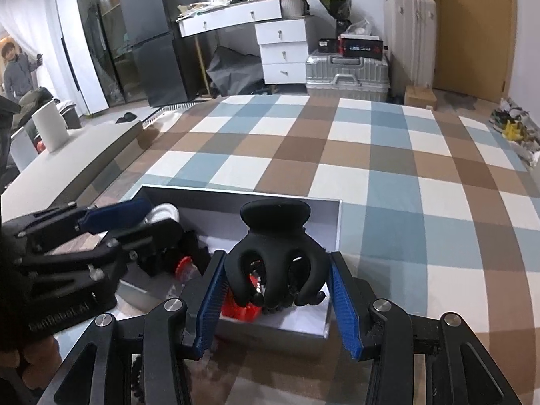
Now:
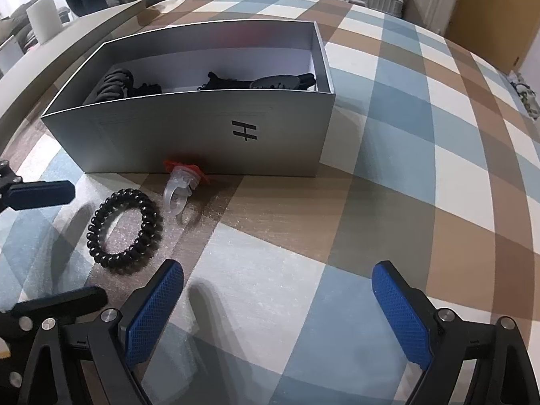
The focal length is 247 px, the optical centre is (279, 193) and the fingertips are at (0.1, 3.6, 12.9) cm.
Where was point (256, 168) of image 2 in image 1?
[262, 344]
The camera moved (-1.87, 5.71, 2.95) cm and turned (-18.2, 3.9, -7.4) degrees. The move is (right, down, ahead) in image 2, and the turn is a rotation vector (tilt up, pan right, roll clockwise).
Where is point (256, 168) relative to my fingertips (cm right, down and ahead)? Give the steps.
Match in image 1: (262, 344)
Lens distortion: too large to triangulate
Estimated depth ≈ 14.7 cm
Right of the camera = (x - centre x) · depth / focal length = (256 - 279) · 14.7 / 247 = -1.4 cm
Down from the camera = (y - centre y) · depth / focal length = (168 - 193) · 14.7 / 247 = -1.5 cm
From the fingertips = (right, down, depth) - fingertips = (-1.4, -1.5, 14.7) - (0.1, 3.6, 12.9) = (-1.5, -5.1, 1.8) cm
Is that point where the fingertips would close? no
